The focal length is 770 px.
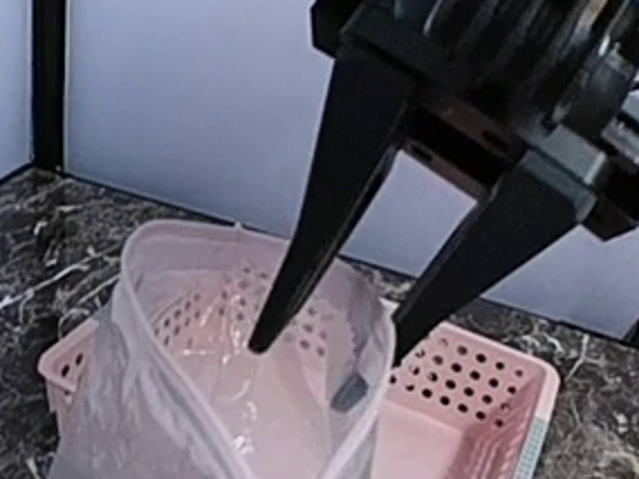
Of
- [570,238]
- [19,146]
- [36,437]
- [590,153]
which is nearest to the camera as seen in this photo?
[590,153]

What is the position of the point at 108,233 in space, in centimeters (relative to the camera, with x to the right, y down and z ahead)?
(-21.0, -0.6, 74.8)

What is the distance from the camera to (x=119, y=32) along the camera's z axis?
84.1 cm

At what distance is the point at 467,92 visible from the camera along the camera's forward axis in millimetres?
170

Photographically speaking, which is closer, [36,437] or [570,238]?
[36,437]

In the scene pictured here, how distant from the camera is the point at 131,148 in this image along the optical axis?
35.47 inches

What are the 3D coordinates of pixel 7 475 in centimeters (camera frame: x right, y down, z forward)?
(-20.4, 15.6, 46.1)

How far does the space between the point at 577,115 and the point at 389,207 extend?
0.658 meters

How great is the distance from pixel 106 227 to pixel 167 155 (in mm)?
155

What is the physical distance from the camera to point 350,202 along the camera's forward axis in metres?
0.179

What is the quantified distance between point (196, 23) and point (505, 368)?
0.500 metres

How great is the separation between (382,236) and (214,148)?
21.3 cm

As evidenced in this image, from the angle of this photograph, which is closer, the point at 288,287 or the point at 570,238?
the point at 288,287

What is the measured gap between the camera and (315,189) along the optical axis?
181 millimetres

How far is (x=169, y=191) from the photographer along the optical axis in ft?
2.985

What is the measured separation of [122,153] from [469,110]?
2.583ft

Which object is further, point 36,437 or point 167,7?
point 167,7

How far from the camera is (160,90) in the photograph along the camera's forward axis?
2.813 ft

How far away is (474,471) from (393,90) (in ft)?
1.404

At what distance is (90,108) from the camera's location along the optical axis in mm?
895

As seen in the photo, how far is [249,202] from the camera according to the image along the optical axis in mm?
880

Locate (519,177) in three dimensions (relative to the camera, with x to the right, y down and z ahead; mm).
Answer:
(45, -14, 168)

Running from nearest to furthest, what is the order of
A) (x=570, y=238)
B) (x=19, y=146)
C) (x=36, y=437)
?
1. (x=36, y=437)
2. (x=570, y=238)
3. (x=19, y=146)
